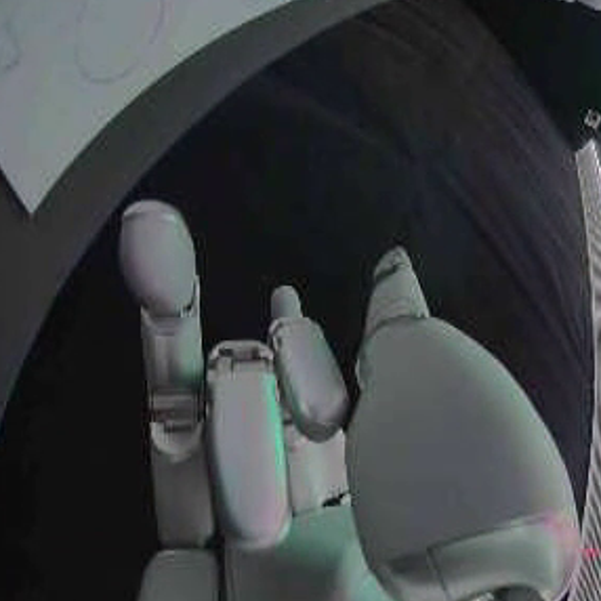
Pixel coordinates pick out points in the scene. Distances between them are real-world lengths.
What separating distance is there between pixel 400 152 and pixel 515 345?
691 millimetres

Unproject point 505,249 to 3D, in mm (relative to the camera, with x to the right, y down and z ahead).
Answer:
(783, -184, 903)

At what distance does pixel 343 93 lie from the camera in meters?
0.913

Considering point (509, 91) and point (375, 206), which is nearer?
point (375, 206)

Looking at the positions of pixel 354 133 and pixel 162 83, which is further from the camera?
pixel 354 133

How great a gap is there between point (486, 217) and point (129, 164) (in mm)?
1119

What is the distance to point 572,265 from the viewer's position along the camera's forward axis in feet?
3.386

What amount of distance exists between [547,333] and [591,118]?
2.092 m

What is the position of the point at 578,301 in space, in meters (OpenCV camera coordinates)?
(1.392, -0.038, 0.968)

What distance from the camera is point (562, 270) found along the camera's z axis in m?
0.986

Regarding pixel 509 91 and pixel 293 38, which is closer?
pixel 293 38

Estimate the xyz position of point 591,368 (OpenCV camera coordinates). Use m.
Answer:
(1.399, 0.236, 0.864)

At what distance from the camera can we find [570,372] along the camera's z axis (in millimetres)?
823

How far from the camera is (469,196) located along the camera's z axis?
92.5 cm

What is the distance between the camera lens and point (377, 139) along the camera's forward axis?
88.9 centimetres

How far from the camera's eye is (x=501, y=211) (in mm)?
956

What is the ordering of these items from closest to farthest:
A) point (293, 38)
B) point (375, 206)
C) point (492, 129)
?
point (293, 38), point (375, 206), point (492, 129)

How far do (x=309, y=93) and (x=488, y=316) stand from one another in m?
0.852

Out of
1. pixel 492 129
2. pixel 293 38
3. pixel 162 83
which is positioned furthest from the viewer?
pixel 492 129

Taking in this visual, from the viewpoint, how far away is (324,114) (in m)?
0.865

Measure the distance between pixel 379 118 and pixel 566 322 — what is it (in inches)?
43.20

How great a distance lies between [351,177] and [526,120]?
148.9 cm

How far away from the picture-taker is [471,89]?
1.177 meters
